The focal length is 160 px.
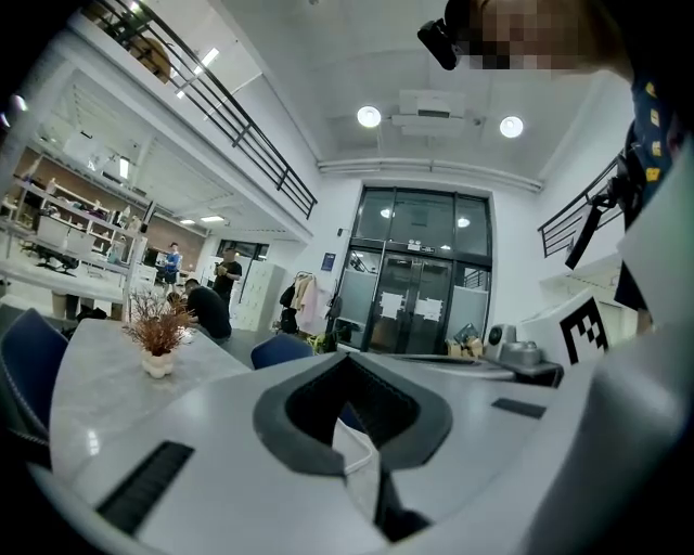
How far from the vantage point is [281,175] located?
3.141 m

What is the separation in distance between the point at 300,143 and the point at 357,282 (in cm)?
382.8

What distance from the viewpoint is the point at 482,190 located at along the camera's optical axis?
3.076m

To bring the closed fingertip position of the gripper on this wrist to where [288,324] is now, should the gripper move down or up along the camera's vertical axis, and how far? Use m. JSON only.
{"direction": "down", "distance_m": 0.987}

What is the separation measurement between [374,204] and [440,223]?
5.992 feet

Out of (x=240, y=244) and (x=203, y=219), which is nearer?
(x=203, y=219)

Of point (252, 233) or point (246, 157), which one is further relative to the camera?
point (252, 233)

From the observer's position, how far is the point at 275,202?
2.900 metres

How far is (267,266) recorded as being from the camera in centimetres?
388.8

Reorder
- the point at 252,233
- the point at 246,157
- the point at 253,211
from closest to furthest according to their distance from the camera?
the point at 246,157, the point at 253,211, the point at 252,233

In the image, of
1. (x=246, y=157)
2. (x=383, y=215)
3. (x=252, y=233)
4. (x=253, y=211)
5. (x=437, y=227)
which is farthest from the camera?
(x=252, y=233)

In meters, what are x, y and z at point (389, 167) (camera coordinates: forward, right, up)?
(3.733, 1.129, 2.807)

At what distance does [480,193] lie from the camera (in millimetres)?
3199

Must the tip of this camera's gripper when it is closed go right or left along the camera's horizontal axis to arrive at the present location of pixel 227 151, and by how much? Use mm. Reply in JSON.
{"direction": "left", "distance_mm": 1703}

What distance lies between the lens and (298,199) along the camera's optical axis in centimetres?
383.1

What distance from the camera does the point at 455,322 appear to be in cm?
306.4

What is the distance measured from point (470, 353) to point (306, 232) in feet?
14.282

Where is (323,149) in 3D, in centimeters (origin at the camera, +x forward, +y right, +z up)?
(402.1, -65.2, 365.3)

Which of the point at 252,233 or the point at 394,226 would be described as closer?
the point at 394,226

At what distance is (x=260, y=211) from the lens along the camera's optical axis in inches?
113.80

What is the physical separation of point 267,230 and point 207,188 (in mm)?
2144

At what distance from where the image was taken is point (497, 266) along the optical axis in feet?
9.155

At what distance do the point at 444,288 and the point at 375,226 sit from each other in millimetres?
2269

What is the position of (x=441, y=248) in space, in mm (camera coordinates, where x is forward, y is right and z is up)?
(3432, 2195, 612)

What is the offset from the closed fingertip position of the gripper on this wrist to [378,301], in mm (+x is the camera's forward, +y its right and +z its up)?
(3527, 731, -550)

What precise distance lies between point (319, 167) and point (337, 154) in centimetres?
74.2

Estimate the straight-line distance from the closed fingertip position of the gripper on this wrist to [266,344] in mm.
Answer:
1020
